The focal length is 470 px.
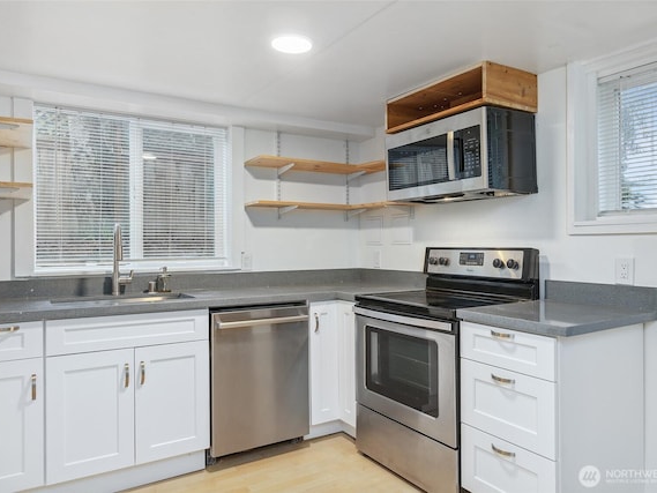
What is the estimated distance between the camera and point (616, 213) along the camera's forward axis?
2.27m

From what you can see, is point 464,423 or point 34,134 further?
point 34,134

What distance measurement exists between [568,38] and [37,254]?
288cm

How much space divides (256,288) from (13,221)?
56.8 inches

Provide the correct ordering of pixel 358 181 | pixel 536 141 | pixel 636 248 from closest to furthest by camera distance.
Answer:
pixel 636 248, pixel 536 141, pixel 358 181

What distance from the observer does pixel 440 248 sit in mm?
2899

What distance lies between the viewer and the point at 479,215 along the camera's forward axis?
277 cm

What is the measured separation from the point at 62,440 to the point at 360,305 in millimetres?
1592

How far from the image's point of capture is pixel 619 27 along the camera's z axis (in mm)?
1942

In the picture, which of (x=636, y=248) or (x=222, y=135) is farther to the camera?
(x=222, y=135)

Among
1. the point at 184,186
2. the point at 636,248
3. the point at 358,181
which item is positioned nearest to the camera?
the point at 636,248

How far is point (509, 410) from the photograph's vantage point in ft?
6.28

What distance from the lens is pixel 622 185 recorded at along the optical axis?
225 cm

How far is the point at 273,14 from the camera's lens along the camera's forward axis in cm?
180

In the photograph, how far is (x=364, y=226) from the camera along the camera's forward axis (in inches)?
145

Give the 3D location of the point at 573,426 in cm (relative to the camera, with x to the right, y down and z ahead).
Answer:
(92, 68, 180)

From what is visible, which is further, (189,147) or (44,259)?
(189,147)

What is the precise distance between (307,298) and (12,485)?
1.62 metres

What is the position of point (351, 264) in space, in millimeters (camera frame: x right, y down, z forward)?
(179, 145, 3702)

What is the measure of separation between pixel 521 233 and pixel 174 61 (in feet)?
6.41

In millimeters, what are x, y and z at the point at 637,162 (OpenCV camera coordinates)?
(1407, -383, 2193)

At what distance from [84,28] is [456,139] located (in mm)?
1726

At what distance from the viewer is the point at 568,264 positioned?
2323mm
